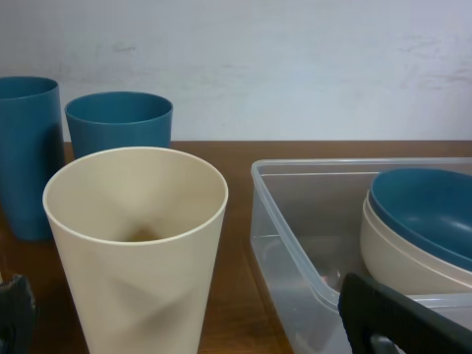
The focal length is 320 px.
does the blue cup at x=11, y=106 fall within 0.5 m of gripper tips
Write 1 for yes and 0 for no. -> 1
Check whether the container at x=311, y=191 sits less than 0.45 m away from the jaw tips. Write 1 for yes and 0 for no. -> 1
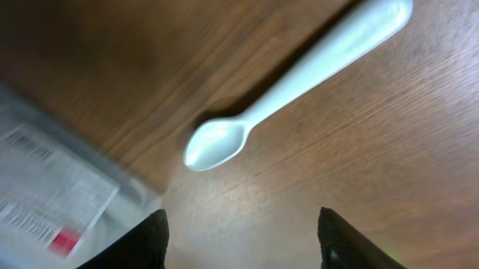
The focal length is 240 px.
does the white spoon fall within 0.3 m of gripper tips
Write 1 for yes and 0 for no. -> 1
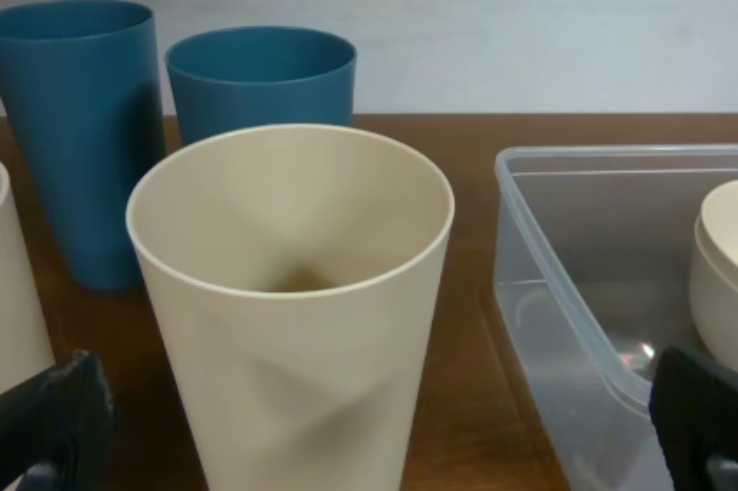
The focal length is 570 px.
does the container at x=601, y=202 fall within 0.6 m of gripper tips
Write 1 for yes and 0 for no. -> 1
